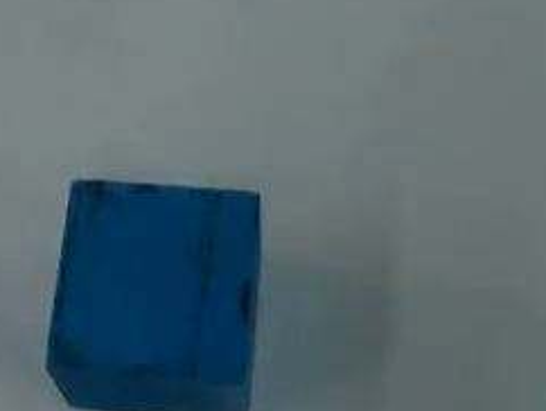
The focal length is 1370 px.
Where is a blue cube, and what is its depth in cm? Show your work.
Pixel: (152, 321)
Edge pixels: (57, 291), (255, 308)
Apparent size = √((255 − 57)² + (308 − 291)²) = 199 px
Actual size ≈ 4.9 cm
Distance from the camera = focal length × actual size ÷ apparent size = 1370 × 4.9 ÷ 199 = 33.7 cm
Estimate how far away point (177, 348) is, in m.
0.33
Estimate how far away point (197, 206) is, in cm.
34.5
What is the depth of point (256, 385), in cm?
37.9
